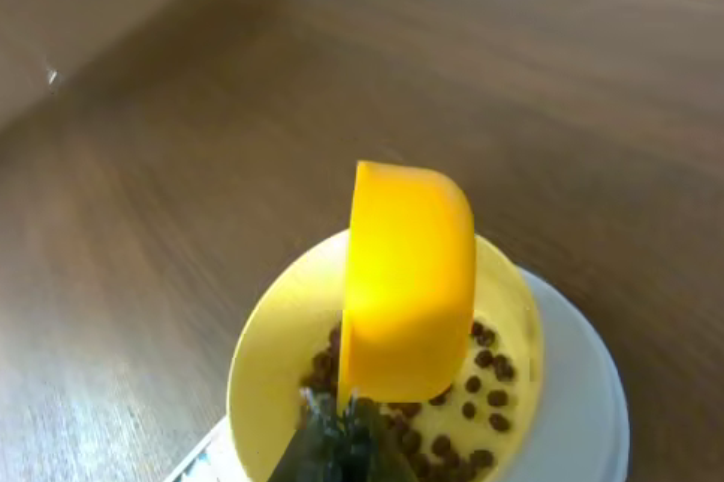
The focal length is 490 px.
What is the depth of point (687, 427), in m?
0.196
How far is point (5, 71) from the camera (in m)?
0.719
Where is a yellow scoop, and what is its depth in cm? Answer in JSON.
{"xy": [409, 271], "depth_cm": 10.6}
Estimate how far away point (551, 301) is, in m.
0.207
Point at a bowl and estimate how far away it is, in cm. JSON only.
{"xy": [296, 313], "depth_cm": 21.9}
